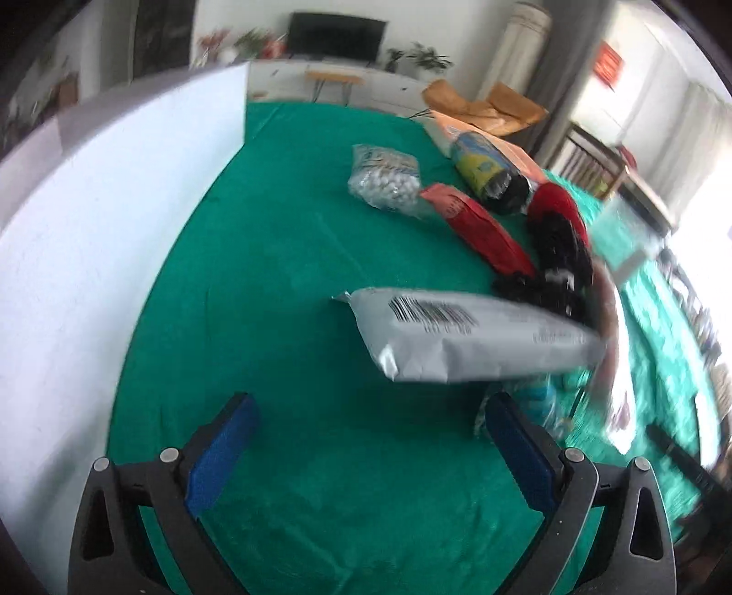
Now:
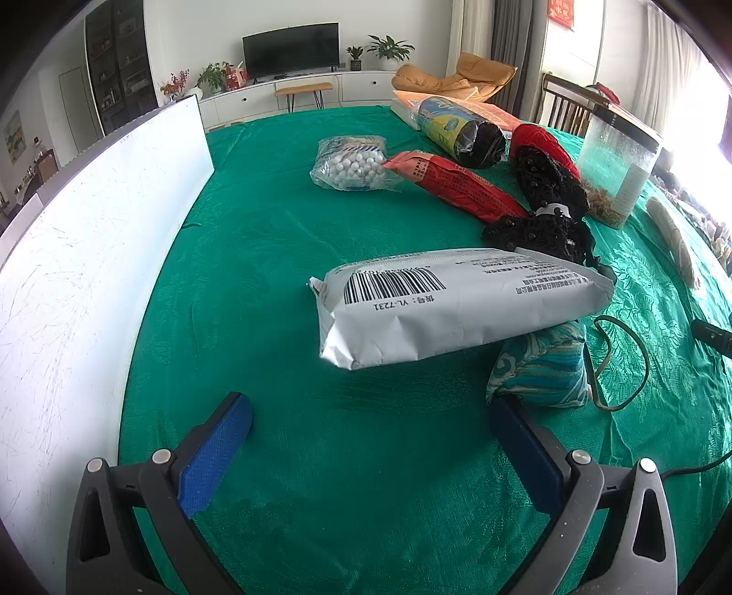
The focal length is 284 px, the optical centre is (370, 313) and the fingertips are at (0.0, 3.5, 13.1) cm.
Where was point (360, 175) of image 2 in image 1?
[394, 196]
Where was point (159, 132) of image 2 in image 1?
[203, 95]
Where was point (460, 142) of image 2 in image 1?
[491, 187]
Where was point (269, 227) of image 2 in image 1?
[296, 224]
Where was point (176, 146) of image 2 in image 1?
[215, 113]
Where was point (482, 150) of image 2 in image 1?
[507, 199]
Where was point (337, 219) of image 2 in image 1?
[365, 235]
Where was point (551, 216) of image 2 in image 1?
[559, 284]
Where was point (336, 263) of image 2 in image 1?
[362, 282]
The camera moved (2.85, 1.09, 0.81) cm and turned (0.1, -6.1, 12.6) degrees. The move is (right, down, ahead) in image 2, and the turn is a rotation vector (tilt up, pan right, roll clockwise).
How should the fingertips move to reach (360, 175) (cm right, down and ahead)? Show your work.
In image 1: (394, 196)
Lens distortion: small
Without the rotation = (394, 196) rotated by (-0.1, 6.1, -12.6) degrees = (398, 190)
Disparity in x = 398 - 360 = 38 px
Pixels from centre = 398 - 370 = 28 px
Depth = (focal length × move right - pixels from centre × move ahead) / disparity = (284 × 2.85 - 28 × 0.81) / 38 = (809.4 - 22.68) / 38 = 786.72 / 38 = 20.7 cm
Right of the camera ≈ -0.8 cm
Down from the camera ≈ -11.0 cm
From the fingertips = (right, down, depth) - fingertips = (-0.8, -11.0, 20.7) - (0.0, 3.5, 13.1) = (-0.8, -14.5, 7.6) cm
If I closed now, would that point be between the fingertips? no
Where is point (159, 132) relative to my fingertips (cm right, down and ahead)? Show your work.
In image 1: (203, 95)
Lens distortion: too large to triangulate
Estimated depth ≈ 14.0 cm
Right of the camera ≈ -16.6 cm
Down from the camera ≈ -14.2 cm
From the fingertips = (right, down, depth) - fingertips = (-16.6, -14.2, 14.0) - (0.0, 3.5, 13.1) = (-16.6, -17.7, 0.9) cm
If I closed now, would that point be between the fingertips? no
